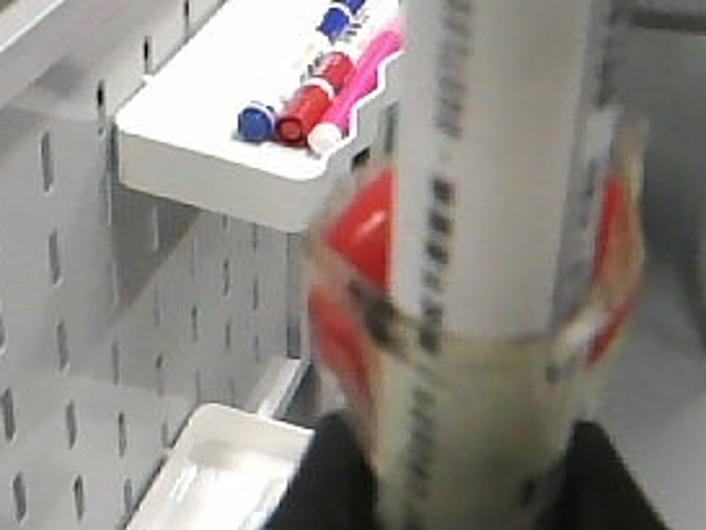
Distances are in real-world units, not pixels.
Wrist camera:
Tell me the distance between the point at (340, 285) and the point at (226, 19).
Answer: About 50.6 cm
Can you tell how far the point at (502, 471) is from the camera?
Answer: About 10.2 cm
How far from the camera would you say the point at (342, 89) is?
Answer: About 57.4 cm
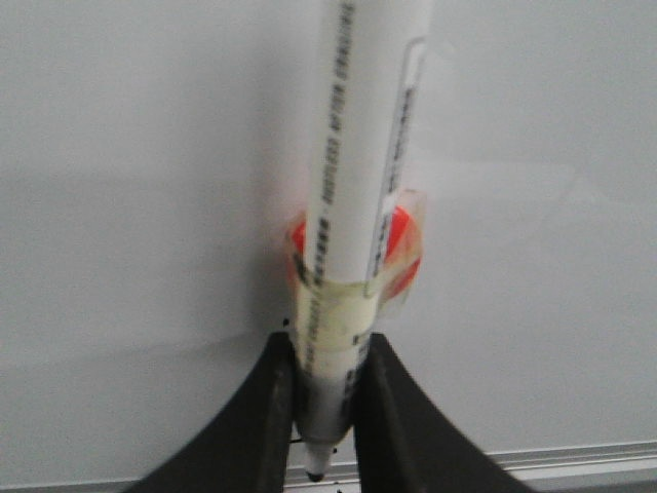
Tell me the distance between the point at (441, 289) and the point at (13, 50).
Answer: About 10.3 cm
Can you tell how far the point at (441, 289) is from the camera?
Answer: About 13.0 cm
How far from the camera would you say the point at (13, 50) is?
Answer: About 8.3 cm
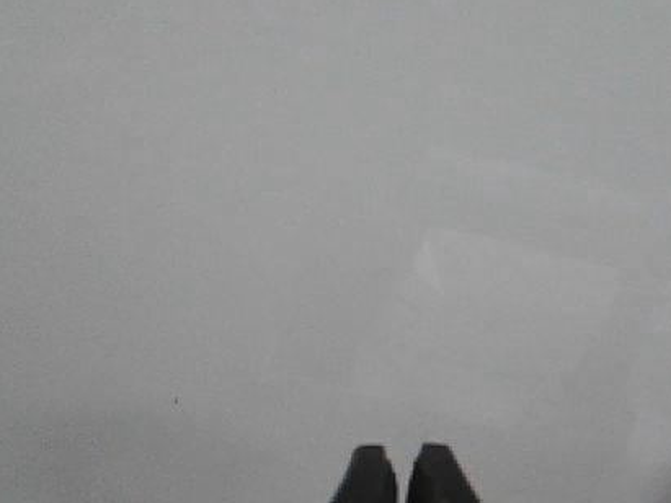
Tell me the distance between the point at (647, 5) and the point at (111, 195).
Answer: About 19.4 cm
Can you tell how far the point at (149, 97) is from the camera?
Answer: About 28.3 cm
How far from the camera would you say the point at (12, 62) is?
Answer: About 28.3 cm
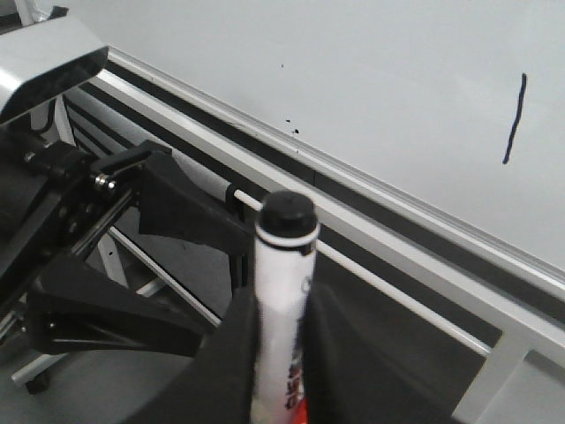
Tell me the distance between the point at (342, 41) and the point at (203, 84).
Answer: About 18.2 cm
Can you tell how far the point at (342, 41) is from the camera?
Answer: About 30.7 cm
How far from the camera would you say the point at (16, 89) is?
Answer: About 17.2 cm
